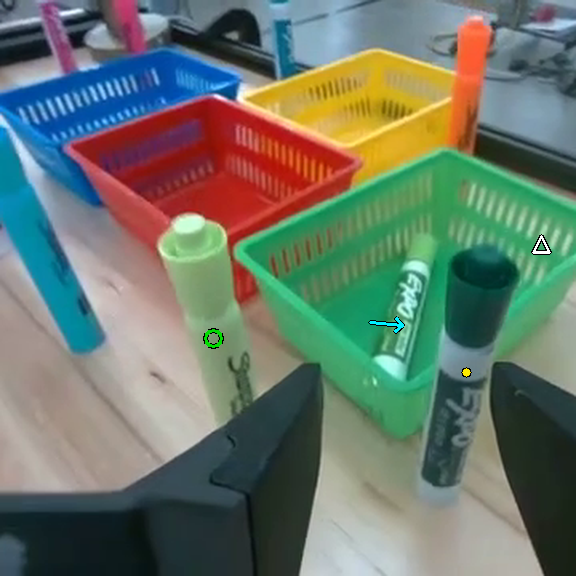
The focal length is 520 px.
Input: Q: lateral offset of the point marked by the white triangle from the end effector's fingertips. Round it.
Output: 9 cm to the right
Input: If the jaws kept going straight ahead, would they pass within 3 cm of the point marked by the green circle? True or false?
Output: False
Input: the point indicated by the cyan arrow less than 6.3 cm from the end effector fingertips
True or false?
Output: False
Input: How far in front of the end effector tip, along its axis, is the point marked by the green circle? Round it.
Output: 5 cm
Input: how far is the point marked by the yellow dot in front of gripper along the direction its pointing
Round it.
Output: 4 cm
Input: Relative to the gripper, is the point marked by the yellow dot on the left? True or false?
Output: False
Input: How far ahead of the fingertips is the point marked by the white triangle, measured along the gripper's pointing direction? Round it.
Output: 18 cm
